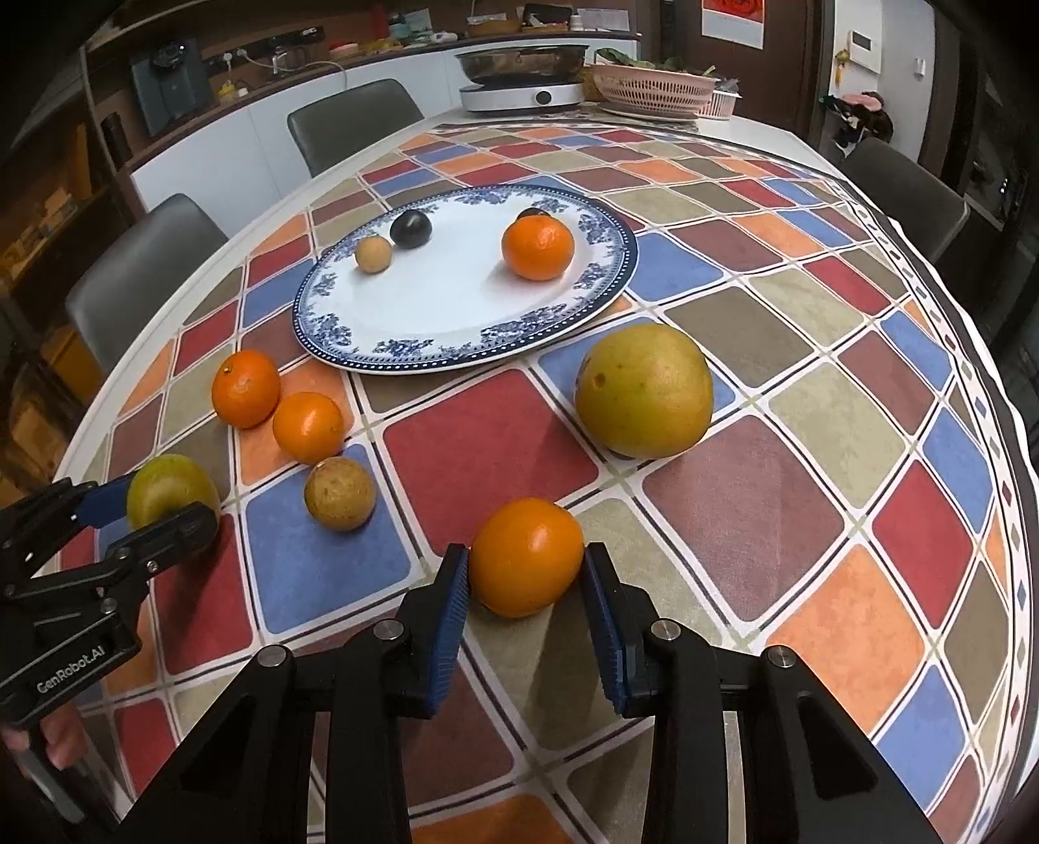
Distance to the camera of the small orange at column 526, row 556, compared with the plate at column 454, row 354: closer.
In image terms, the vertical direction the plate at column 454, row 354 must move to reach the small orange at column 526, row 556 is down.
